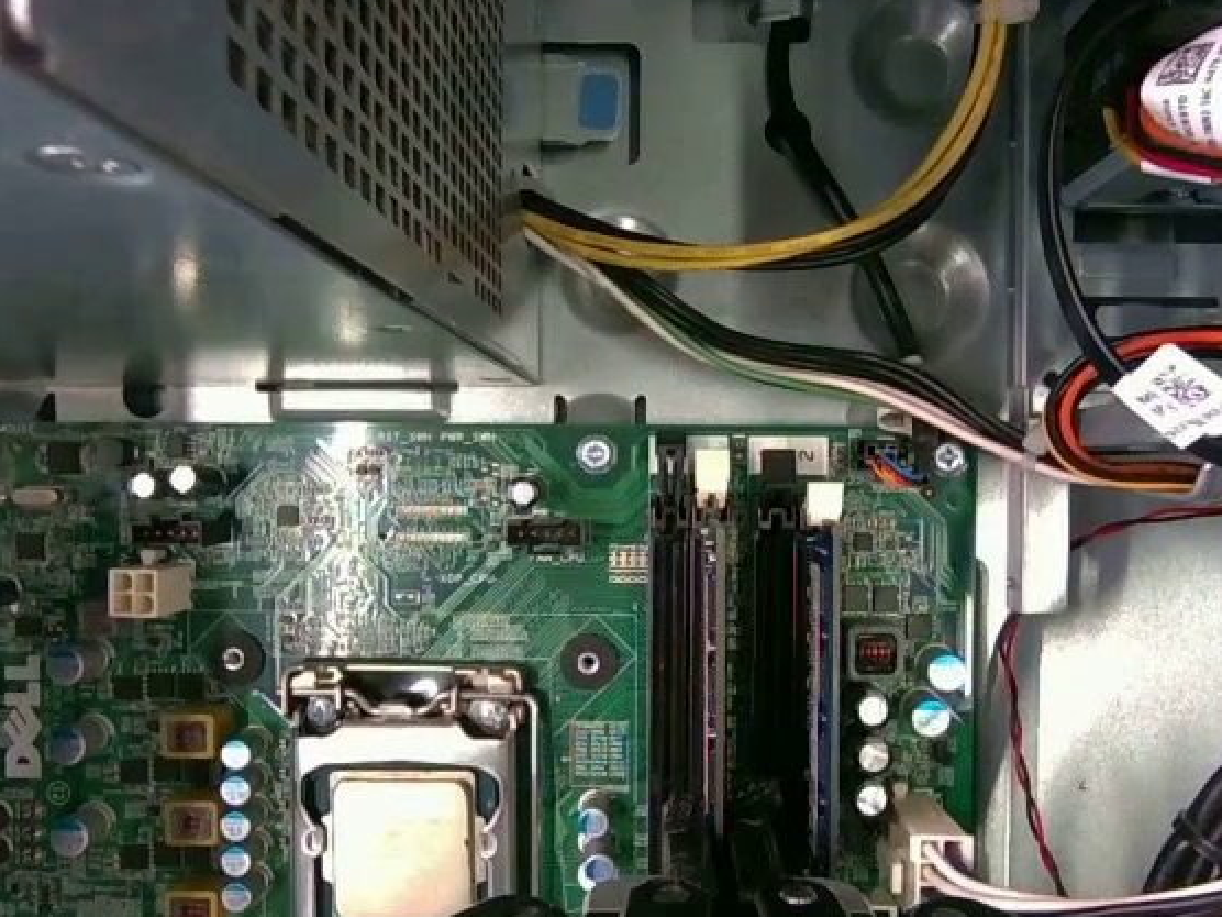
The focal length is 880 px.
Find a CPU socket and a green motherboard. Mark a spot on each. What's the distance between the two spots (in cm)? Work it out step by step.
CPU socket: pixel (414, 766), depth ~ 17.9 cm
Green motherboard: pixel (218, 614), depth ~ 18.2 cm
Difference in the image plane ~ 5.2 cm
Depth difference = 18.2 - 17.9 = 0.3 cm
Straight-line distance = sqrt(difference in the image plane**2 + depth difference**2) = sqrt(5.2**2 + 0.3**2) = 5.2 cm
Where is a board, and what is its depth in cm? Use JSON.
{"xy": [337, 542], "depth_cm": 18.2}
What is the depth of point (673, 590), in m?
0.160
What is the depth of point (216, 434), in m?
0.182
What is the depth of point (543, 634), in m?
0.181
